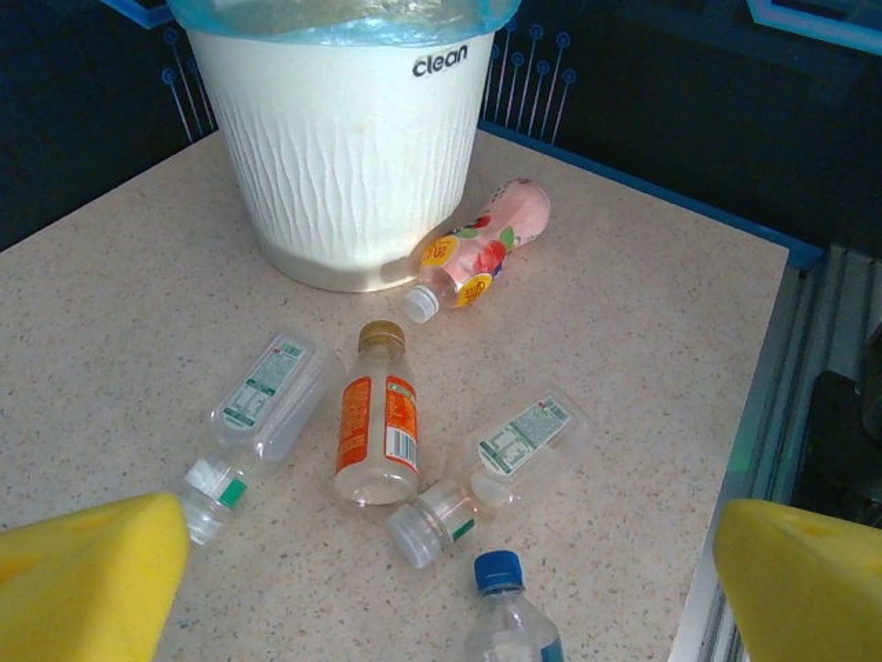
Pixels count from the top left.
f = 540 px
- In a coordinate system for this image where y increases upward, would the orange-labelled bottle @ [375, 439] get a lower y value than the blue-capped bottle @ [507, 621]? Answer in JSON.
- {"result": "no"}
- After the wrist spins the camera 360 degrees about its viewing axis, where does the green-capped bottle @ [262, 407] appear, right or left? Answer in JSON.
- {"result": "left"}
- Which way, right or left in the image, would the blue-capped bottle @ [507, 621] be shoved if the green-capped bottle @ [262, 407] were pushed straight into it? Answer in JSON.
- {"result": "right"}
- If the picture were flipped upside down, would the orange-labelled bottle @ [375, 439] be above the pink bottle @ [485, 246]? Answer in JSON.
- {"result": "yes"}
